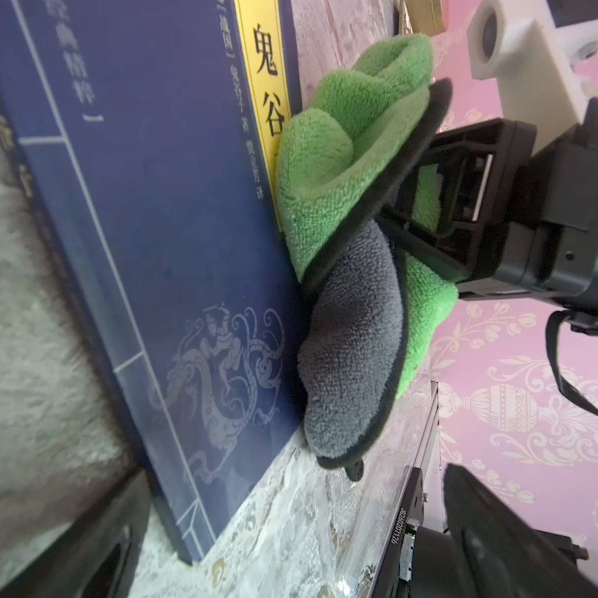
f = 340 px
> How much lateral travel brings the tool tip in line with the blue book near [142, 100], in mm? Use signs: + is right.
-44
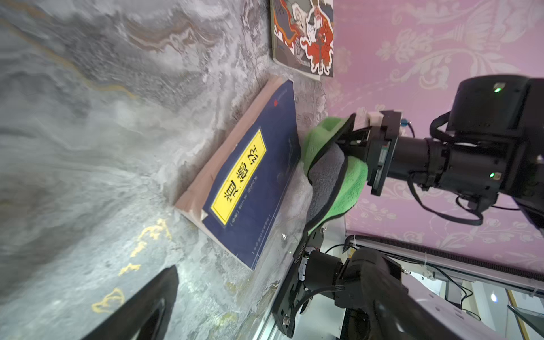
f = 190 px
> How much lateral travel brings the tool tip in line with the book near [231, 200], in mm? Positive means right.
-38
